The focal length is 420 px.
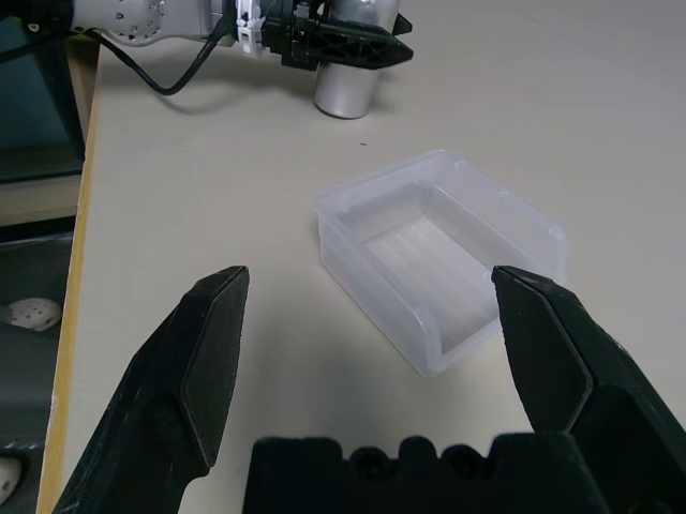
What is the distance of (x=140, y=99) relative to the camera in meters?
0.377

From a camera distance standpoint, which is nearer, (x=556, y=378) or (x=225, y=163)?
(x=556, y=378)

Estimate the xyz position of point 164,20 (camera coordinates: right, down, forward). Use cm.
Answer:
(-13.0, -17.9, 32.1)

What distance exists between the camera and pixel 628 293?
0.812 feet

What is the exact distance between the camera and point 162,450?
7.4cm

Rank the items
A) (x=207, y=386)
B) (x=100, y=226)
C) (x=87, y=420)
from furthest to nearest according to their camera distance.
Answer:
1. (x=100, y=226)
2. (x=87, y=420)
3. (x=207, y=386)

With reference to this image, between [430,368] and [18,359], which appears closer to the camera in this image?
[430,368]

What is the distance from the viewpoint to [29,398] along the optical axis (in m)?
0.398

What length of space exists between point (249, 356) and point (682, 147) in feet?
1.429

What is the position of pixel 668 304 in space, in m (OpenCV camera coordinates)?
(0.195, 0.029, 0.244)

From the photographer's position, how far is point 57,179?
1179 millimetres

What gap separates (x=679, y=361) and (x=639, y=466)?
19.4 centimetres

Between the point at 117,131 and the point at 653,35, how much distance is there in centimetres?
78.4

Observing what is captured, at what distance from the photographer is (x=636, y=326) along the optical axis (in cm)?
23.0

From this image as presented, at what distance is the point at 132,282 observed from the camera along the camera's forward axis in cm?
22.2

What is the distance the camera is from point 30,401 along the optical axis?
39.8 cm

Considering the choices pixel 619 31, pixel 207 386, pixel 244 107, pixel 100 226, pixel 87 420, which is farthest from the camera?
pixel 619 31

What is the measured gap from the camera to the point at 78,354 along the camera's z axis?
0.612 ft

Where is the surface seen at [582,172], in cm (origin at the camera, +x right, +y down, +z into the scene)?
(20.3, -6.7, 34.3)

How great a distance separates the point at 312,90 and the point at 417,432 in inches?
13.49

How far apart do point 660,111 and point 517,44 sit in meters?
0.218

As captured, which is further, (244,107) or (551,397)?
(244,107)

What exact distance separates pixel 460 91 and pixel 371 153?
0.175 metres
